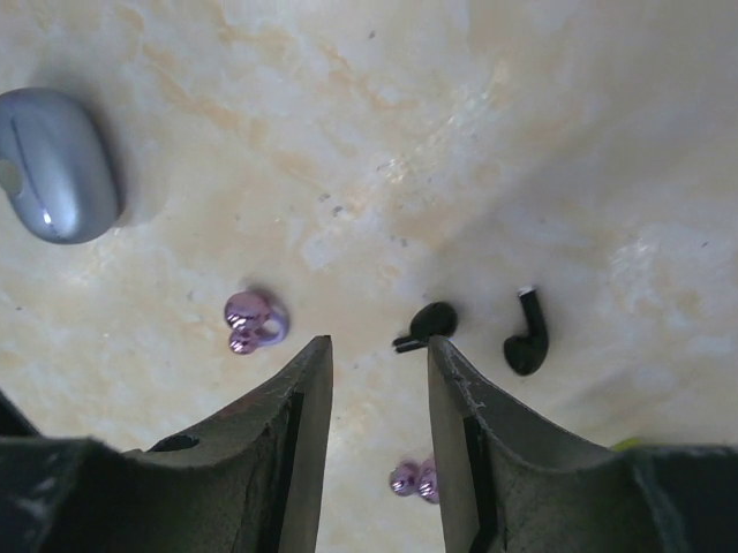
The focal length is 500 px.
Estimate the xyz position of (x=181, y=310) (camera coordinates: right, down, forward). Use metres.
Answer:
(-0.088, 0.016, 0.237)

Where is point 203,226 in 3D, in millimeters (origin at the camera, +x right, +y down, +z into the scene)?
(-70, -21, 215)

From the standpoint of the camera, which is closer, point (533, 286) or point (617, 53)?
point (617, 53)

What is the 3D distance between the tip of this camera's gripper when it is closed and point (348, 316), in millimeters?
57

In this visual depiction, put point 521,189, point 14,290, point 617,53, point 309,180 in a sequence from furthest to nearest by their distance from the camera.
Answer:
point 14,290, point 309,180, point 521,189, point 617,53

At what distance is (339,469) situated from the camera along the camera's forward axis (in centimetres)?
23.8

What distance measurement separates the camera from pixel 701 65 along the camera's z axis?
0.433 ft

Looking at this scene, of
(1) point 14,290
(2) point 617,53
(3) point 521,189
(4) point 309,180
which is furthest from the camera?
(1) point 14,290

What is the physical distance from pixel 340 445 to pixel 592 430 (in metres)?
0.111

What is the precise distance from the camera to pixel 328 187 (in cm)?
18.7

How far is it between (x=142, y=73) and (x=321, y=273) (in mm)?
105

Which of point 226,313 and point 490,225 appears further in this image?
point 226,313

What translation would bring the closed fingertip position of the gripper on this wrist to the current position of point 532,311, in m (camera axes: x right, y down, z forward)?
(0.053, -0.009, 0.022)

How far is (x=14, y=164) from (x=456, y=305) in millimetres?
182

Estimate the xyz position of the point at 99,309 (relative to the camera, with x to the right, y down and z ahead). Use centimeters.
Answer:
(-13.6, 1.7, 25.8)

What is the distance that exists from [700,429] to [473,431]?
0.136 meters

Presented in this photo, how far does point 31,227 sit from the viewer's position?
0.214m

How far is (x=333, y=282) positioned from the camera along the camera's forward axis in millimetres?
201

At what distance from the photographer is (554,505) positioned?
0.047 metres

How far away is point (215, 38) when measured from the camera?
0.182 metres

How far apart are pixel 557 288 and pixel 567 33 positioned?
0.262 feet

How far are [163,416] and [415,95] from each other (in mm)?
213

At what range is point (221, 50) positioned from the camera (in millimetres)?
183

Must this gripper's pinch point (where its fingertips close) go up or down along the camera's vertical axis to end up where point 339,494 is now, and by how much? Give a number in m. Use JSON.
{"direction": "down", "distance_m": 0.086}

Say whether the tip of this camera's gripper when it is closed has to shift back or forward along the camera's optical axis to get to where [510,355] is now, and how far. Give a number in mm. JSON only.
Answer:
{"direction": "forward", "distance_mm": 29}

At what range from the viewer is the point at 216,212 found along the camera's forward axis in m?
0.210

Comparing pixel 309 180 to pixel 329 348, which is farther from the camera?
pixel 309 180
